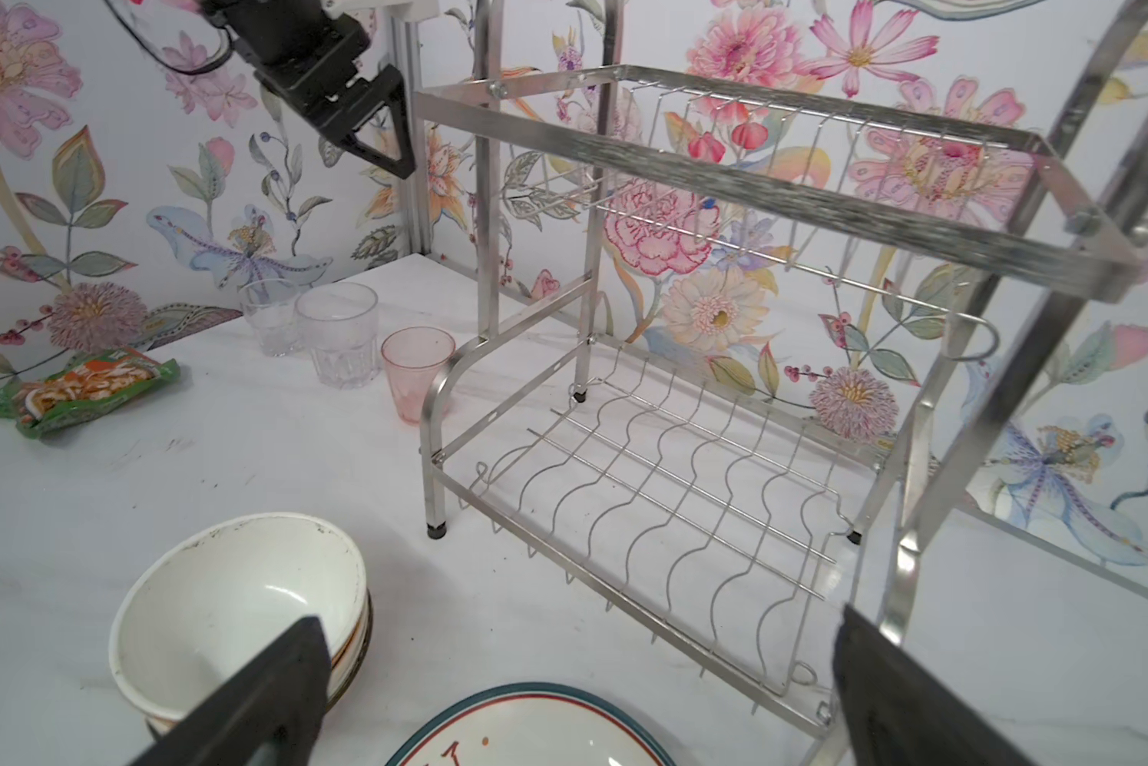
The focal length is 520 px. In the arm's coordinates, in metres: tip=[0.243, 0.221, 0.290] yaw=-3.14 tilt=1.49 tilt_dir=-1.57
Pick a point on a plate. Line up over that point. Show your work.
Plate: pixel (531, 760)
Spot straight below the gripper: below the image
Offset right in the image ≈ 0.000 m
Offset up in the image ≈ 0.088 m
Image right, in the arm's axes = (cos(yaw), sin(yaw)) = (cos(-3.14), sin(-3.14)) = (-1.000, -0.002)
Image up, in the arm's axes = (-sin(yaw), cos(yaw)) = (0.002, -1.000)
Move = offset right × image right + offset up × image up = 0.000 × (-1.000, -0.002) + 0.088 × (0.002, -1.000) = (0.000, -0.088) m
Goal = tip + move = (0.243, 0.221) + (0.000, -0.088) = (0.243, 0.133) m
Distance to move = √(0.000² + (-0.088)²) = 0.088 m
Already lined up (within 0.02 m)? 0.088 ≥ 0.02, so no
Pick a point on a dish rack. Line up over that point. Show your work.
Dish rack: pixel (690, 497)
Spot straight below the gripper: below the image
Offset right in the image ≈ 0.142 m
Offset up in the image ≈ 0.306 m
Image right, in the arm's axes = (cos(yaw), sin(yaw)) = (cos(-3.14), sin(-3.14)) = (-1.000, -0.002)
Image up, in the arm's axes = (-sin(yaw), cos(yaw)) = (0.002, -1.000)
Move = offset right × image right + offset up × image up = 0.142 × (-1.000, -0.002) + 0.306 × (0.002, -1.000) = (-0.141, -0.306) m
Goal = tip + move = (0.243, 0.221) + (-0.141, -0.306) = (0.102, -0.085) m
Distance to move = √((-0.141)² + (-0.306)²) = 0.337 m
Already lined up (within 0.02 m)? 0.337 ≥ 0.02, so no
